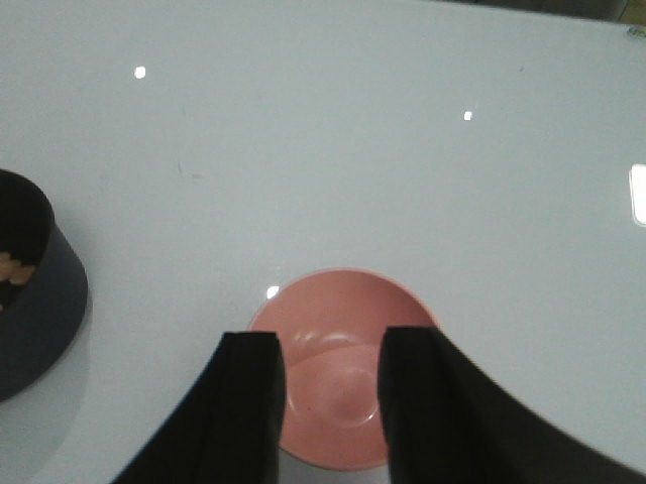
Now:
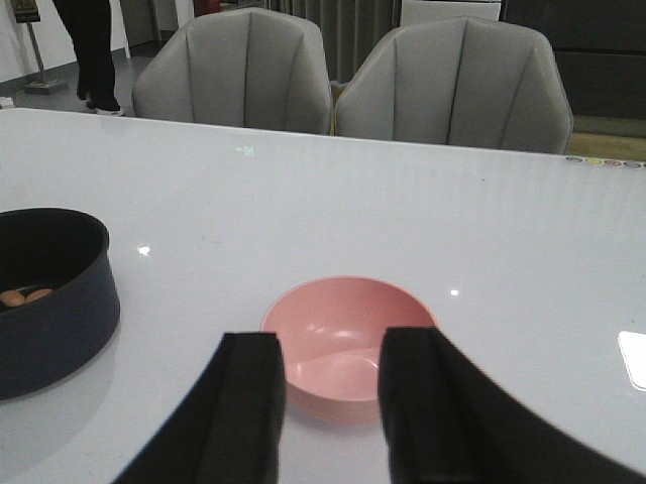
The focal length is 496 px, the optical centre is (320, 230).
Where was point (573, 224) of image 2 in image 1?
[620, 144]
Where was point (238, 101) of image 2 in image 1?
out of view
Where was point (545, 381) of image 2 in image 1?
[560, 386]
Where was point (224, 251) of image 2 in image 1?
[201, 190]
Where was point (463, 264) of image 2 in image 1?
[482, 210]
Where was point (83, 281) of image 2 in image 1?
[21, 298]
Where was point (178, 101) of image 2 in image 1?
out of view
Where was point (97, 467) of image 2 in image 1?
out of view
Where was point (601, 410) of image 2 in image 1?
[617, 427]
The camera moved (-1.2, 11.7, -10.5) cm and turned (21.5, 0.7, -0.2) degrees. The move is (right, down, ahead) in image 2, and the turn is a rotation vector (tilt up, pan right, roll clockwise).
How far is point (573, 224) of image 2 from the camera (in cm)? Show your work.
Same point in image 1: (620, 144)
Lens distortion: small
Corrected for the turn = (620, 144) rotated by (-21.5, -0.7, 0.2) degrees = (614, 333)
Disparity in y = 333 - 224 = 109 px
Pixels from centre = 333 - 230 = 103 px
Depth = (focal length * move down - pixels from centre * move ahead) / disparity = (496 * 11.7 - 103 * (-10.5)) / 109 = (5803.2 - (-1081.5)) / 109 = 6884.7 / 109 = 63.2 cm
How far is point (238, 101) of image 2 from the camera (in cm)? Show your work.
Same point in image 1: out of view, so can't triangulate
Estimated depth: about 124.4 cm
